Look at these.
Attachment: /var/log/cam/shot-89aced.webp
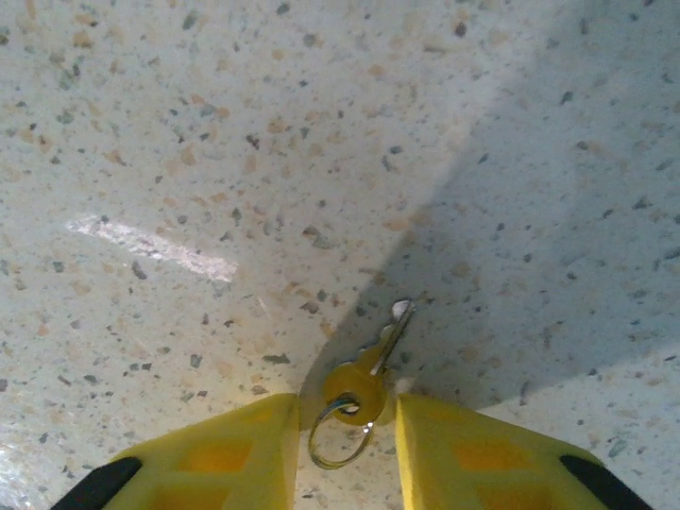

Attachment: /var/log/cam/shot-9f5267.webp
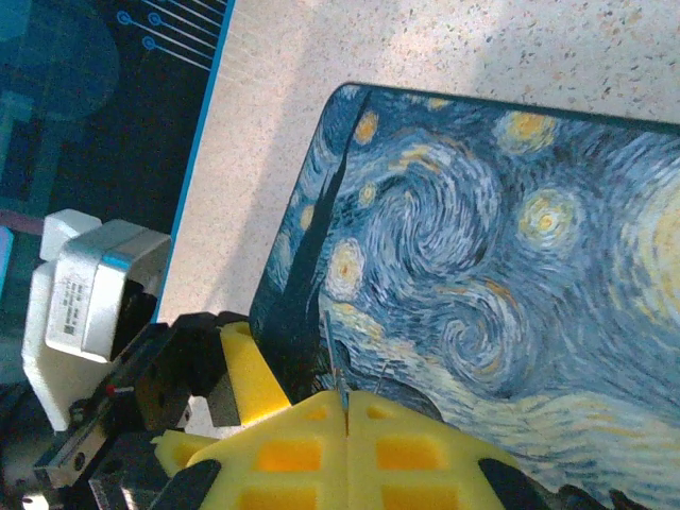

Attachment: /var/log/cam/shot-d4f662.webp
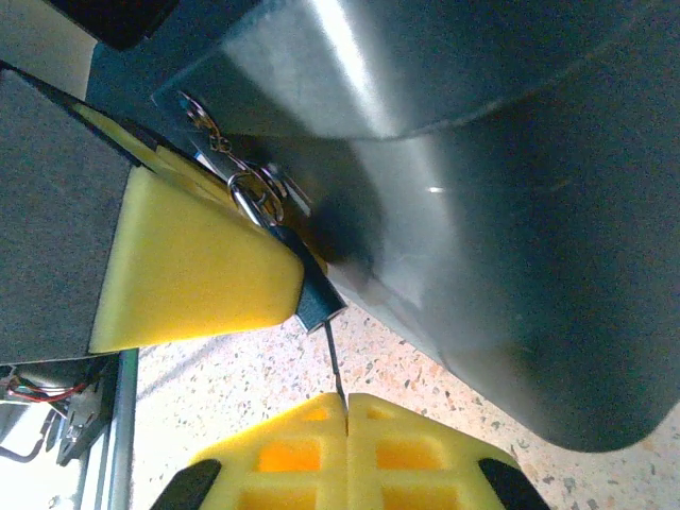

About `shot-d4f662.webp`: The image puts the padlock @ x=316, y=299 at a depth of 93 millimeters.
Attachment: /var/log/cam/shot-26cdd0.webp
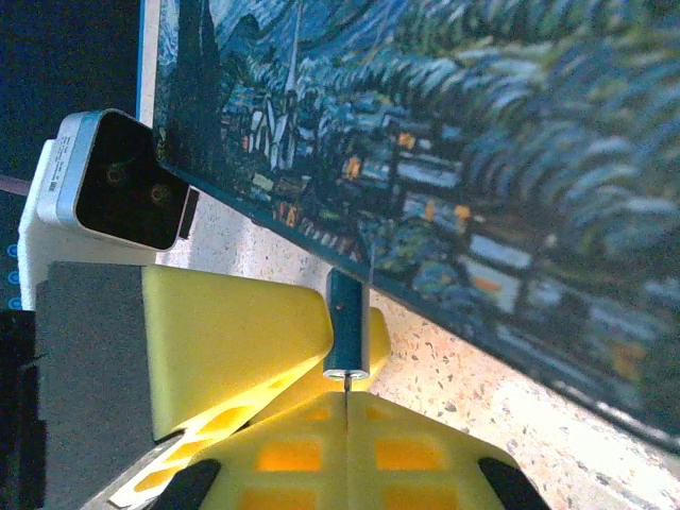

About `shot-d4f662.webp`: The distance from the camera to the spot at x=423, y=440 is 71 millimeters.
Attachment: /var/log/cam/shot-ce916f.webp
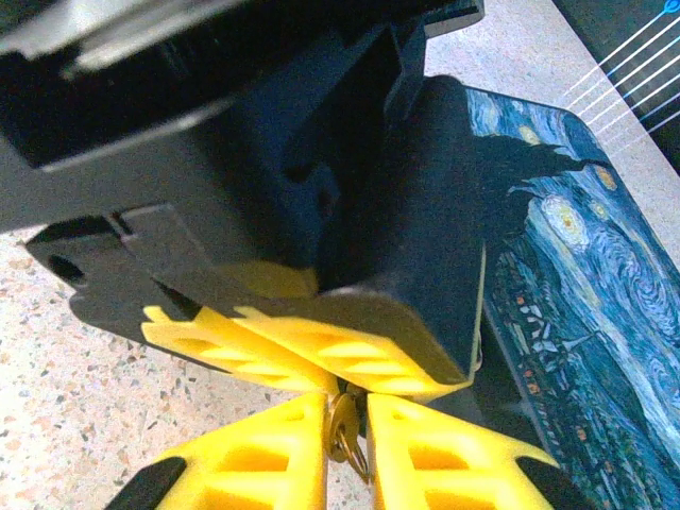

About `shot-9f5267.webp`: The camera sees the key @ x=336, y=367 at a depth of 149 millimeters.
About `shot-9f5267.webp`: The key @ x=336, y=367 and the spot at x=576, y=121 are 105 millimeters apart.
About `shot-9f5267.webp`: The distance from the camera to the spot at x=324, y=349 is 156 millimeters.
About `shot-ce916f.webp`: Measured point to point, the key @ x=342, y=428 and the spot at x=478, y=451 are 28 millimeters apart.
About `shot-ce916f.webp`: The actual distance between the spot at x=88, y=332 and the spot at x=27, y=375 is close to 19 millimeters.
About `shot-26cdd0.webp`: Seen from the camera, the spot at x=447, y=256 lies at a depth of 45 millimeters.
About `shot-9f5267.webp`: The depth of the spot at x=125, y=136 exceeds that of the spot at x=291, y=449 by 570 millimeters.
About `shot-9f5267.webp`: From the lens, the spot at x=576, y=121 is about 92 millimeters away.
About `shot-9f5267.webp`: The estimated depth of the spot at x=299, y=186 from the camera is 196 millimeters.
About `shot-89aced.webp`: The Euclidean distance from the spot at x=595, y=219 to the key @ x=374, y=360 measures 51 millimeters.
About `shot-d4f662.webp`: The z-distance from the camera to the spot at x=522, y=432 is 115 millimeters.
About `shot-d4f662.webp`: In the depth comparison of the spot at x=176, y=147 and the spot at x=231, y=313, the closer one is the spot at x=231, y=313.
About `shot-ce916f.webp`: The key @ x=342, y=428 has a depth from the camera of 84 millimeters.
